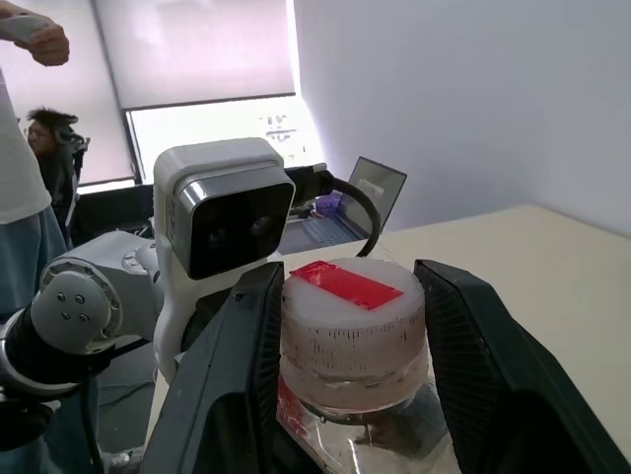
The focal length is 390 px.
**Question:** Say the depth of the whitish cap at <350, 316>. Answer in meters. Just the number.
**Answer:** 0.086

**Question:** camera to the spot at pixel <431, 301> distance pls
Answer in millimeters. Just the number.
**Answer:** 91

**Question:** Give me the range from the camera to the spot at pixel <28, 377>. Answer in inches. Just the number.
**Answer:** 9.4

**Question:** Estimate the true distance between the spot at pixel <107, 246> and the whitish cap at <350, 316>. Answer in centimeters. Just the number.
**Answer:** 19.2

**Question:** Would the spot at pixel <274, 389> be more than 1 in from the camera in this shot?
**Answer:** yep

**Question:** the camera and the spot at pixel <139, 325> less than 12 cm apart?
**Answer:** nope

